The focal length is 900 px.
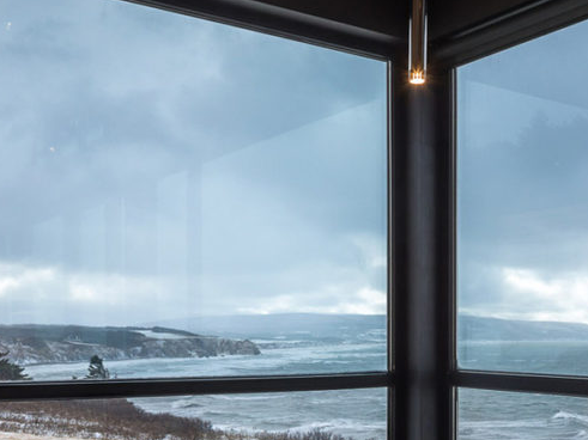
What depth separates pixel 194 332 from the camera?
4.19 metres

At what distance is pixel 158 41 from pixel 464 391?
2.35 metres

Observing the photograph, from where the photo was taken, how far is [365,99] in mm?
4917

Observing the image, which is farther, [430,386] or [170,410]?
[430,386]

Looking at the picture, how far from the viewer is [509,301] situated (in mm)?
4528

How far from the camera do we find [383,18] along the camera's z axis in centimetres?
482

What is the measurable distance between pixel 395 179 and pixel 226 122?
1070mm

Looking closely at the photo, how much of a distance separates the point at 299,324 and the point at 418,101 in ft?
4.58

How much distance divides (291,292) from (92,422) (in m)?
1.23

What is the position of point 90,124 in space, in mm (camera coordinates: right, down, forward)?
(-892, -417, 3927)

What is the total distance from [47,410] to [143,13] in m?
1.81

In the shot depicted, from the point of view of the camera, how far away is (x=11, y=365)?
11.9ft

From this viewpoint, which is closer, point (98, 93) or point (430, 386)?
point (98, 93)

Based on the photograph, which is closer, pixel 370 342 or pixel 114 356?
pixel 114 356

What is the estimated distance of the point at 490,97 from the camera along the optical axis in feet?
15.4

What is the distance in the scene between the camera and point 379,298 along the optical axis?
4858mm

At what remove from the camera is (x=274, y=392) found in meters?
4.39

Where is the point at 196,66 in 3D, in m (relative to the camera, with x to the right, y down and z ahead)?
(-0.46, -0.73, 4.29)

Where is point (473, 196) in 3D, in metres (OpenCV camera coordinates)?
(0.93, -0.12, 4.75)

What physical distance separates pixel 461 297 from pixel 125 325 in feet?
5.95

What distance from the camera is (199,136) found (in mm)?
4270
